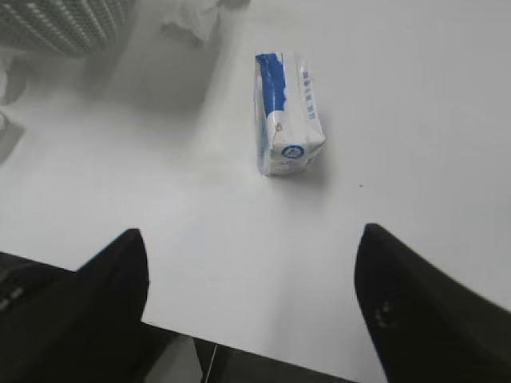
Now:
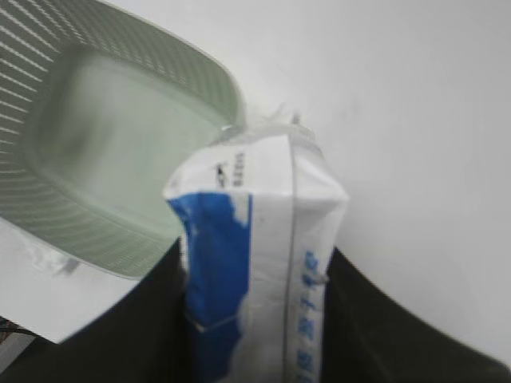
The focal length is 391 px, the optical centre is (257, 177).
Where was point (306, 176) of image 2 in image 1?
moved
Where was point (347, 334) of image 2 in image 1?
on the gripper
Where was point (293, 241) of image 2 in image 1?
moved
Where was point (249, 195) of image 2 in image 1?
moved
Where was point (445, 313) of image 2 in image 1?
[449, 144]
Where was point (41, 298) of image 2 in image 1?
out of view
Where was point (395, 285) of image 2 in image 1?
[389, 121]
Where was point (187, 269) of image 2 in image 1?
on the gripper
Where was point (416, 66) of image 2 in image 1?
out of view
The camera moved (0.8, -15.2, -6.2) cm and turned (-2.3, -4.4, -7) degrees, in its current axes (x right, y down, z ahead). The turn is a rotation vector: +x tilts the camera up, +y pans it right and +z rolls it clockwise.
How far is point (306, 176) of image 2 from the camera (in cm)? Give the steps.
Match in image 1: it moved, so can't triangulate
Depth by eye ≈ 9.1 cm
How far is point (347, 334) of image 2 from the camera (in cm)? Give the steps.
Match in image 1: it moves with the camera, so can't triangulate
Depth by eye ≈ 6.8 cm
